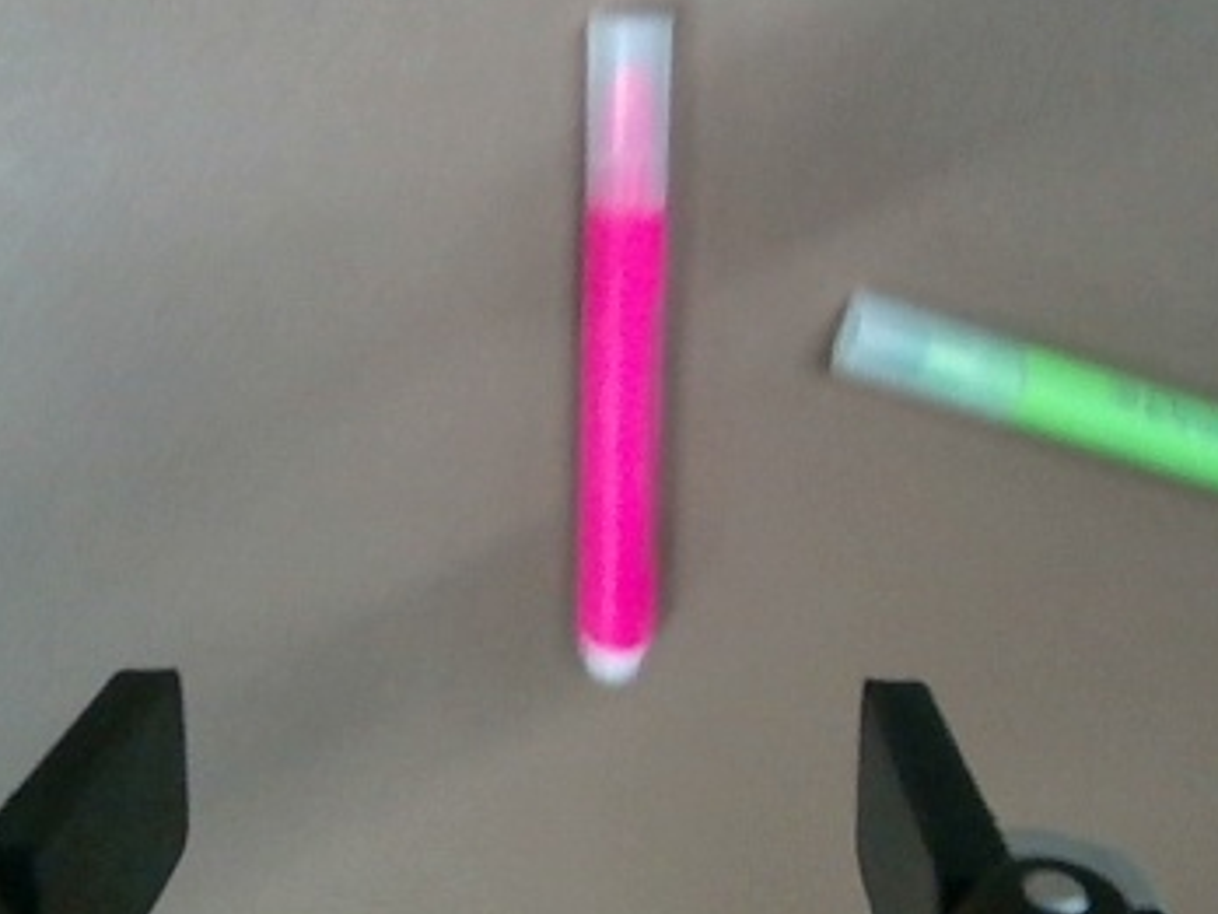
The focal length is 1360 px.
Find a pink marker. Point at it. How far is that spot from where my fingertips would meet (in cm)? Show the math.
Where the fingertips would meet: pixel (519, 780), depth ≈ 16.4 cm
Pink marker: pixel (624, 386), depth ≈ 26.2 cm
Ahead = object depth - fingertip depth = 26.2 - 16.4 = 9.8 cm
Right of the fingertips ≈ 1.4 cm
Down from the fingertips ≈ -3.9 cm
Total distance = √(ahead² + right² + down²) = √(9.8² + 1.4² + (-3.9)²) = 10.6 cm
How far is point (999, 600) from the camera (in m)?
0.29
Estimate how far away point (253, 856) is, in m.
0.30
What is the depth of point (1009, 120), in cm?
26.2
